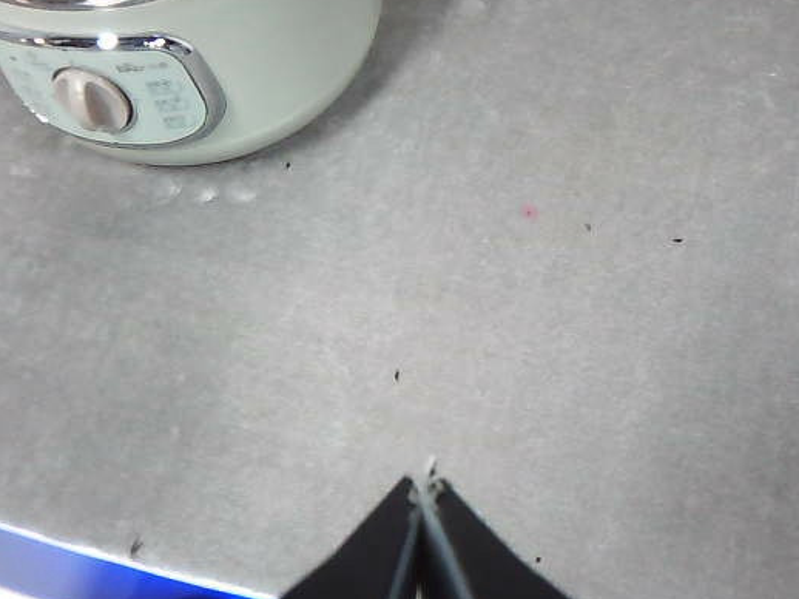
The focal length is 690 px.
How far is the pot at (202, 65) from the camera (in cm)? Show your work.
True size: about 19.2 cm
Edges: (5, 77), (353, 77)
Size in the image = 353 - 5 = 348 px
Distance = focal length * true size / size in the image = 690 * 19.2 / 348 = 38.1 cm
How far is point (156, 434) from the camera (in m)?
0.382
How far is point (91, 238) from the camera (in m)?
0.433
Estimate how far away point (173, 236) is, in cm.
43.1
